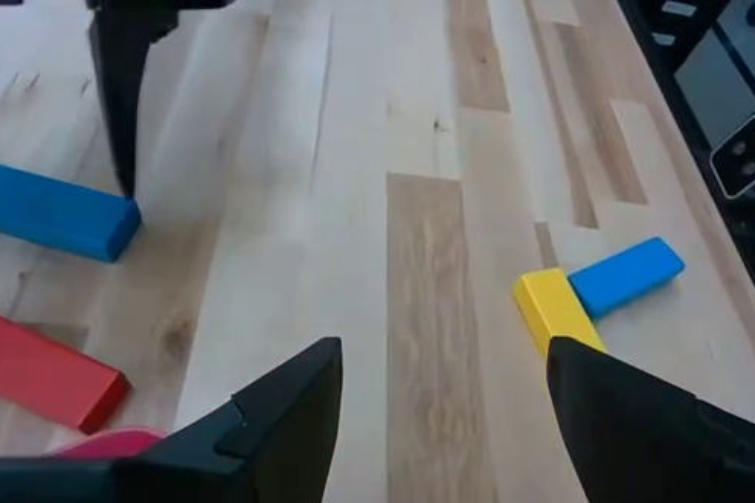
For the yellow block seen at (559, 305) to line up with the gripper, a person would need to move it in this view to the left.
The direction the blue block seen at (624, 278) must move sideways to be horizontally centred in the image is left.
